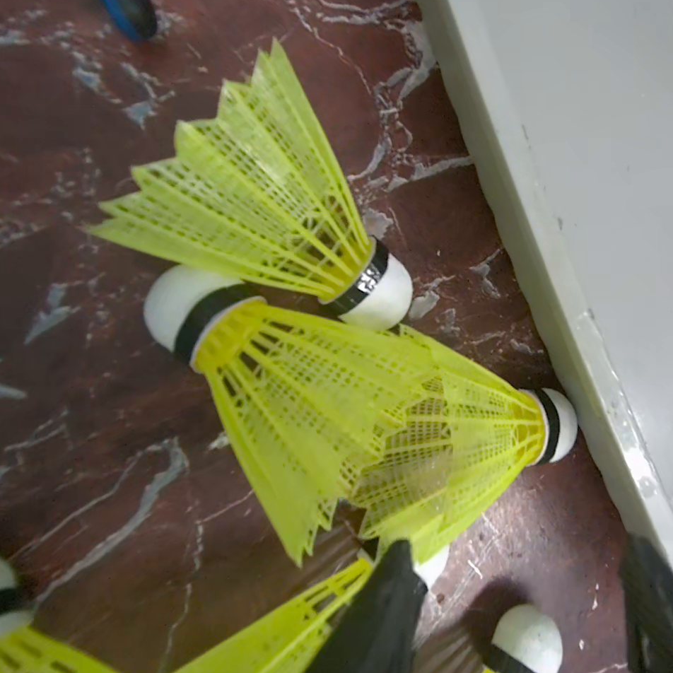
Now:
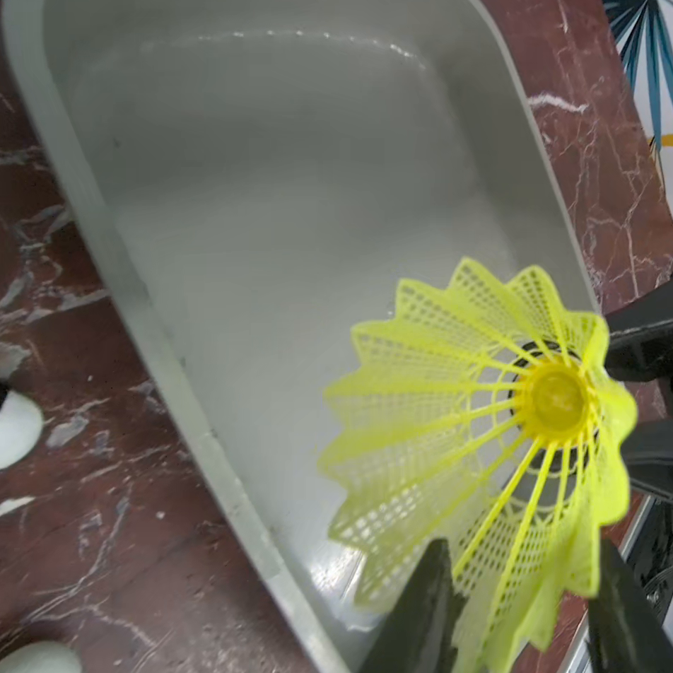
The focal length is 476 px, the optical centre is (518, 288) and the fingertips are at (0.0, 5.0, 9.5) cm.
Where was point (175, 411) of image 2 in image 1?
[551, 282]
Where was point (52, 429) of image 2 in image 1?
[414, 300]
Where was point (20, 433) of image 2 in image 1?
[398, 296]
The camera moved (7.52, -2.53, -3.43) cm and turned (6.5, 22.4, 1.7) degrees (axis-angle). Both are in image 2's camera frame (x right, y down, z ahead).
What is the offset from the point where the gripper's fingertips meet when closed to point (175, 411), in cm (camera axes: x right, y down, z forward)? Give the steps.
Match in image 1: (551, 282)
Lens distortion: small
Without the rotation = (551, 282) rotated by (-6.5, -22.4, -1.7) degrees = (359, 340)
Disparity in x = 359 − 175 = 184 px
Pixels from centre = 359 − 518 = -159 px
Depth = (focal length × move right − pixels from centre × move ahead) / disparity = (476 × 7.52 − (-159) × (-3.43)) / 184 = (3579.52 − 545.37) / 184 = 3034.15 / 184 = 16.5 cm
Right of the camera ≈ -11.9 cm
Down from the camera ≈ 4.0 cm
From the fingertips = (right, down, depth) − fingertips = (-11.9, 4.0, 16.5) − (0.0, 5.0, 9.5) = (-11.9, -1.0, 7.0) cm
Would closing now pinch that exact spot? no
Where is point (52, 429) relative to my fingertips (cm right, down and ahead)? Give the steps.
Match in image 1: (414, 300)
Lens distortion: small
Without the rotation = (414, 300) rotated by (-6.5, -22.4, -1.7) degrees = (187, 370)
Disparity in x = 187 − 52 = 135 px
Pixels from centre = 187 − 518 = -331 px
Depth = (focal length × move right − pixels from centre × move ahead) / disparity = (476 × 7.52 − (-331) × (-3.43)) / 135 = (3579.52 − 1135.33) / 135 = 2444.19 / 135 = 18.1 cm
Right of the camera ≈ -17.8 cm
Down from the camera ≈ 5.0 cm
From the fingertips = (right, down, depth) − fingertips = (-17.8, 5.0, 18.1) − (0.0, 5.0, 9.5) = (-17.8, 0.0, 8.6) cm
Would closing now pinch that exact spot? no
